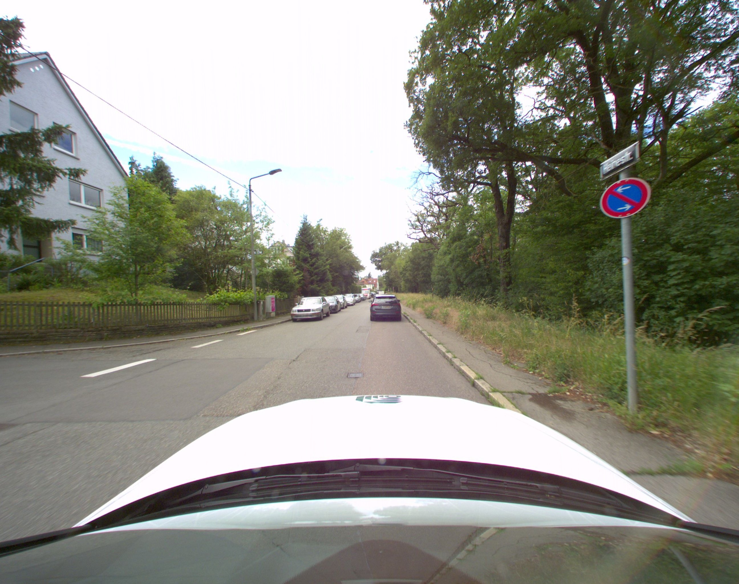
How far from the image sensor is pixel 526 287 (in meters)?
16.9

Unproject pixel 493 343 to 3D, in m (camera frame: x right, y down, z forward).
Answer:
(3.00, 1.33, 6.97)

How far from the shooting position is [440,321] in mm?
13170

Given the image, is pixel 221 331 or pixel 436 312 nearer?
pixel 221 331

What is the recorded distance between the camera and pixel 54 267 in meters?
12.5

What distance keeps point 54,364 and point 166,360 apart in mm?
2090

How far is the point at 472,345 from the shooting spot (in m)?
7.36

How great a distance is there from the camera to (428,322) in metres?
13.1

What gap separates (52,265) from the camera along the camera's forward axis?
12160mm

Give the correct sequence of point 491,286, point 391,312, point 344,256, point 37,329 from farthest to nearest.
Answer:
point 344,256
point 491,286
point 391,312
point 37,329

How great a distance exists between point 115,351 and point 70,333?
2.39m

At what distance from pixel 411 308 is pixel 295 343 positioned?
17179mm

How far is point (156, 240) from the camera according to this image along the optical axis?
10.3 meters

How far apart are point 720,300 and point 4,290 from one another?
22.0 metres

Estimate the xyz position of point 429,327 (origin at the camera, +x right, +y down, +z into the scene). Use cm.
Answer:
(223, 149, 1132)

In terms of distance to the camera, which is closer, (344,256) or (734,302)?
(734,302)

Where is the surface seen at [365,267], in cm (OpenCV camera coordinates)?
(-180, -450, 5373)

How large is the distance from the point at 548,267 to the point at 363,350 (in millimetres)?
8966

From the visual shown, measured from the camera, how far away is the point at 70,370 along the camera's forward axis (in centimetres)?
557

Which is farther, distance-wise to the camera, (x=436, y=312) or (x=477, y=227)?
(x=477, y=227)

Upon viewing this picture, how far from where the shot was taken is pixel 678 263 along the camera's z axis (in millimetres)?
6373

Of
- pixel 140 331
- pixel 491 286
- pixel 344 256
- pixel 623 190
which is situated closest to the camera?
pixel 623 190

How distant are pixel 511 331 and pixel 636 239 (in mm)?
4405
